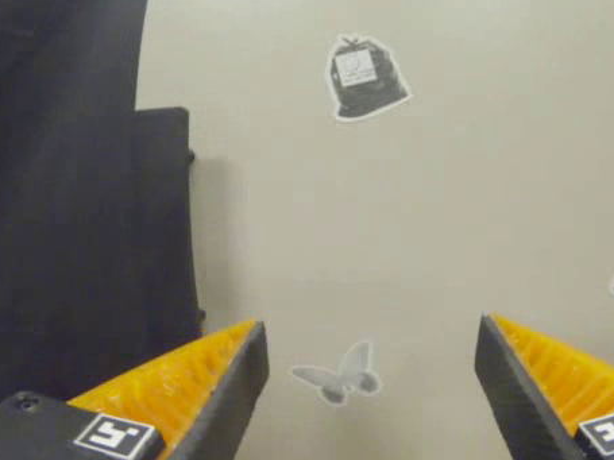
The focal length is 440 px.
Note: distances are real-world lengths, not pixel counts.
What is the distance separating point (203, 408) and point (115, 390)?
2.6cm

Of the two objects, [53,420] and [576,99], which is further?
[576,99]

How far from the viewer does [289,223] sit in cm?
28.0

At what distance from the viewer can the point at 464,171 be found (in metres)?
0.23

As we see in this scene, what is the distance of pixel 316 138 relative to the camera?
0.27 metres

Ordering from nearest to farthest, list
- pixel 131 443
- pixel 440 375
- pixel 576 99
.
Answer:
pixel 131 443, pixel 576 99, pixel 440 375

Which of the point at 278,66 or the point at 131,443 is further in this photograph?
the point at 278,66

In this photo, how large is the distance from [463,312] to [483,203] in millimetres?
74

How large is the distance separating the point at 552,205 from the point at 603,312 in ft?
0.26

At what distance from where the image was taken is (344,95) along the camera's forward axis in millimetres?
254

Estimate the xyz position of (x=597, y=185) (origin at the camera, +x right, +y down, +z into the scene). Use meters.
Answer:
(0.156, -0.022, 0.196)

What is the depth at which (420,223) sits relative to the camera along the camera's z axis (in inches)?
9.62

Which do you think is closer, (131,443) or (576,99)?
(131,443)

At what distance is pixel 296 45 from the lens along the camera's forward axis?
26.6cm

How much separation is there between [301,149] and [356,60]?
7.3cm

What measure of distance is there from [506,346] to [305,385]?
0.633 ft

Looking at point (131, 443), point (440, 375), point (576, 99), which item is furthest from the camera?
point (440, 375)

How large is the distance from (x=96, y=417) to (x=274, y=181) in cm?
21.6

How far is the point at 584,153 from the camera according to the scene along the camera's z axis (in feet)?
0.65

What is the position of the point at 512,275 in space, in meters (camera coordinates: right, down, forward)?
(0.114, 0.033, 0.225)

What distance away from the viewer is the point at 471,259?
9.21 inches

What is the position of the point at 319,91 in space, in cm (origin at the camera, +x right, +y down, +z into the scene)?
(0.7, -9.9, 26.2)

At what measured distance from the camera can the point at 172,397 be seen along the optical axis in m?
0.11
